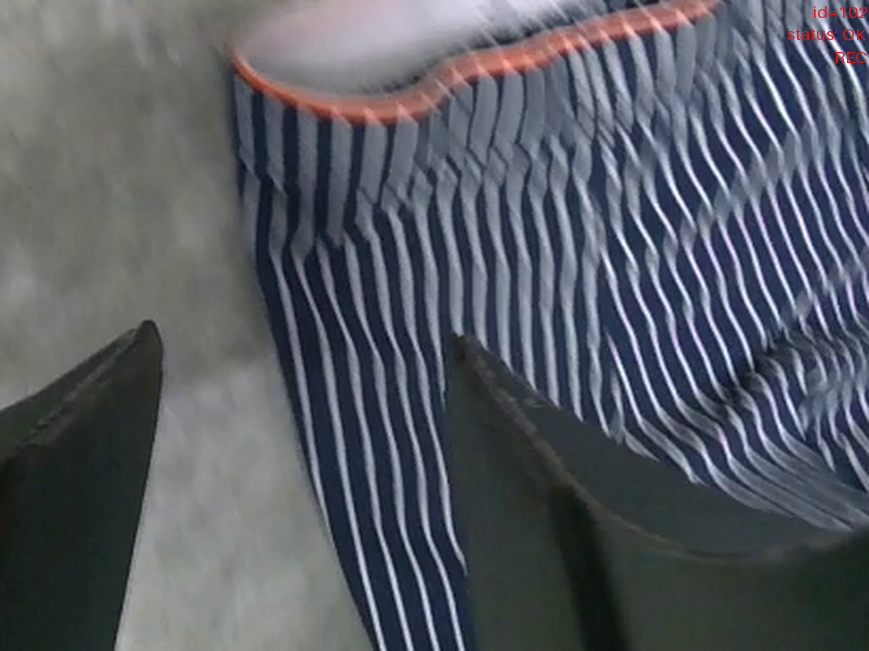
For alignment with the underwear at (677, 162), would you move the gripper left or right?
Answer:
Right
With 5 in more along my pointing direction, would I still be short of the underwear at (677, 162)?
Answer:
Nope
